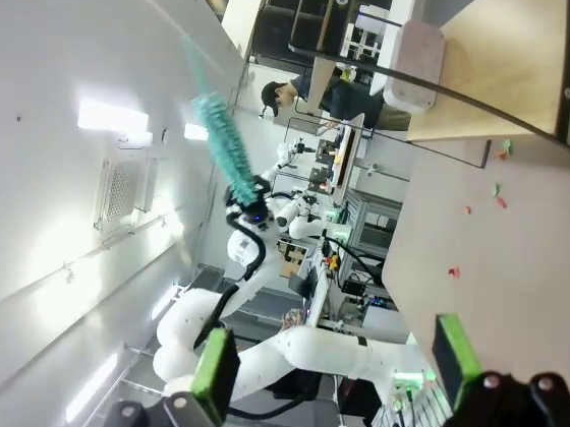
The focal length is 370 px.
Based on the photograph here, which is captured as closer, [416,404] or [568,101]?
[568,101]

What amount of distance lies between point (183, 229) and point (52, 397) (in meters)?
2.962

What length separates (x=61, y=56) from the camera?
5.582 feet

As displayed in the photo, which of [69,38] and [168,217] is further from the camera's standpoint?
[168,217]

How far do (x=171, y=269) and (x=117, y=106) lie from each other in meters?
2.768

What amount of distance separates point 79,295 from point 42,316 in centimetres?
48.9

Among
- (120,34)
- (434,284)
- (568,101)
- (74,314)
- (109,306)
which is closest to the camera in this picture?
(568,101)

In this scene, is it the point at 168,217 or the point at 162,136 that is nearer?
the point at 162,136

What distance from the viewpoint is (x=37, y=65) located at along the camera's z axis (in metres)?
1.523

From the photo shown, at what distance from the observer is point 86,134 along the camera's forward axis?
2195 mm

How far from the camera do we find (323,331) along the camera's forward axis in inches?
34.17

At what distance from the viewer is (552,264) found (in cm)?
35.7

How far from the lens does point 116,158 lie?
2.697 metres

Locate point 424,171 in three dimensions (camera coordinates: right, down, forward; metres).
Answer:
(0.352, -0.108, 0.885)

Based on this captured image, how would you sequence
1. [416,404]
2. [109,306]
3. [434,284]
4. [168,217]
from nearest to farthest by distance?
[434,284], [416,404], [109,306], [168,217]

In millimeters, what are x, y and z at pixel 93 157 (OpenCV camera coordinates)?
(-1352, -406, 2363)

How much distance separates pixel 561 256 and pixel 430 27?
0.357 m

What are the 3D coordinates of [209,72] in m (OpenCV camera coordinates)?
(-0.931, -1.743, 4.295)

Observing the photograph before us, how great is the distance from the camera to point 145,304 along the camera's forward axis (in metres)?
4.101

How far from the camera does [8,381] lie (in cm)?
170.3

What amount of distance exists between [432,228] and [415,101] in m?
0.377

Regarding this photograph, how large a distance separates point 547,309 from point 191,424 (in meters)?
0.426

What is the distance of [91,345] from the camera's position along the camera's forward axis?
9.342 feet
